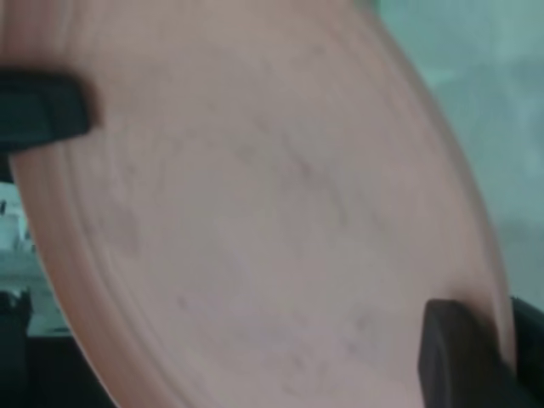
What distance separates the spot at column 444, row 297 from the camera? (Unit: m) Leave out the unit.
0.139

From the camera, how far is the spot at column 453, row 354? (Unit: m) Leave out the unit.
0.098

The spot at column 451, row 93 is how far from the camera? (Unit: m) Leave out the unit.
0.263

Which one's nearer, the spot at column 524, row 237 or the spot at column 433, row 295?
spot at column 433, row 295

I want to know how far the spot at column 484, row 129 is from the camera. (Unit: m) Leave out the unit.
0.246

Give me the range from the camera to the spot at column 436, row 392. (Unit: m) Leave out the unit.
0.110

